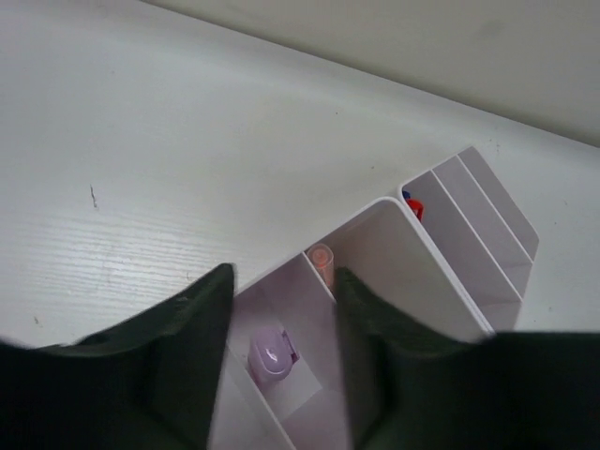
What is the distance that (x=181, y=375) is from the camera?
8.4 centimetres

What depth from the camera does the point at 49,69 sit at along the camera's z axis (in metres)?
0.280

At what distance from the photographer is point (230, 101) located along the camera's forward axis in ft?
1.041

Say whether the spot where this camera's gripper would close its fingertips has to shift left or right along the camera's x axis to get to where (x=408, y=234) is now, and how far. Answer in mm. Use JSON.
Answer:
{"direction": "right", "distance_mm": 60}

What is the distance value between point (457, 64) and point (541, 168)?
0.529 ft

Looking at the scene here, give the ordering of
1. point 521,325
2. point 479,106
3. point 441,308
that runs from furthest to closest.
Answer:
point 479,106 → point 521,325 → point 441,308

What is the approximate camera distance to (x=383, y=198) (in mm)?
177

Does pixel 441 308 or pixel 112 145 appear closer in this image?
pixel 441 308

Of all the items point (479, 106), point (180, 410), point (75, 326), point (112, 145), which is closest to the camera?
point (180, 410)

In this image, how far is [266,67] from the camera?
13.30 inches

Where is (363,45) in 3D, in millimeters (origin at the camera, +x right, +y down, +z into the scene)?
(63, -175, 345)

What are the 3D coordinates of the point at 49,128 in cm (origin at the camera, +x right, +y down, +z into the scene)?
(-18.3, -7.5, 26.8)

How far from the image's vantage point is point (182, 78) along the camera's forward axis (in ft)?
1.018

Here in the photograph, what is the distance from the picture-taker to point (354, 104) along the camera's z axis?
356 mm

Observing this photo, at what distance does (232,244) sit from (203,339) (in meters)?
0.183

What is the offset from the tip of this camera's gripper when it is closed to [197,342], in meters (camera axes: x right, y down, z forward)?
(-0.021, 0.013, -0.053)

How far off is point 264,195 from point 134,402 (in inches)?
9.78

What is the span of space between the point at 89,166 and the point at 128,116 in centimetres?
5.1

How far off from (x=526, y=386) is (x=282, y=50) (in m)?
0.369

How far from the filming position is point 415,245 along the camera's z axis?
0.178 m

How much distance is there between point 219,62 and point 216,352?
11.18 inches

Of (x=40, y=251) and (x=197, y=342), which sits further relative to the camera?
(x=40, y=251)

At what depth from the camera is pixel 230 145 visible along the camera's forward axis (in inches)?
12.04

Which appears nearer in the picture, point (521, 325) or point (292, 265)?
point (292, 265)

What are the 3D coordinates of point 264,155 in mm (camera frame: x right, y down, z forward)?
(-27, -64, 313)

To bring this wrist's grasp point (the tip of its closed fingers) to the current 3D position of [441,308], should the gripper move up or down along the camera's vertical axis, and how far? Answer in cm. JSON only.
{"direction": "down", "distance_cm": 2.3}

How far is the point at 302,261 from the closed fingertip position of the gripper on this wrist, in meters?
0.031
